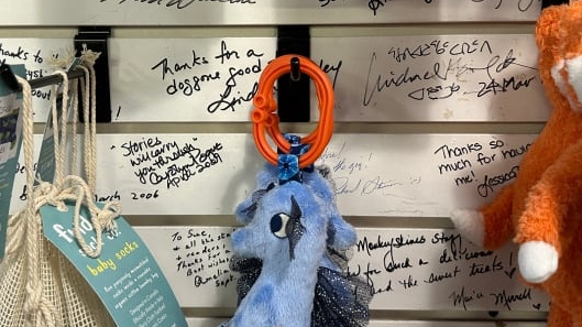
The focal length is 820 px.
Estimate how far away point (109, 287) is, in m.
0.507
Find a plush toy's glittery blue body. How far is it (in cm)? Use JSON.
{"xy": [287, 293], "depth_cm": 47.8}
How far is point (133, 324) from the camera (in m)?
0.512
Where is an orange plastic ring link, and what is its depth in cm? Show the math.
Pixel: (272, 118)
Endpoints: (294, 54), (300, 166)
Size in pixels = sqrt((300 - 294)^2 + (166 - 54)^2) = 112 px
True size: about 7.2 cm
Distance from the camera = focal length * true size / size in pixels = 820 * 7.2 / 112 = 52.7 cm
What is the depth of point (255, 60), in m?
0.575
